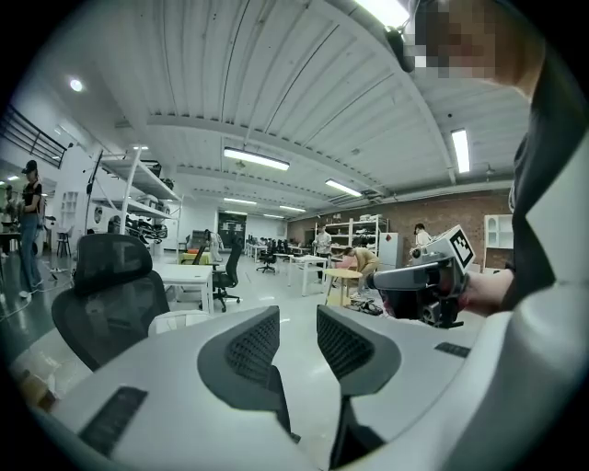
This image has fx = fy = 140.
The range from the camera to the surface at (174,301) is 5.9 feet.
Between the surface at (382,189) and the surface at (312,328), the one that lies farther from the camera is the surface at (382,189).
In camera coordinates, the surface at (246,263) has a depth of 17.8 feet.
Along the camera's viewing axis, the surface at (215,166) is 10.0 feet out.
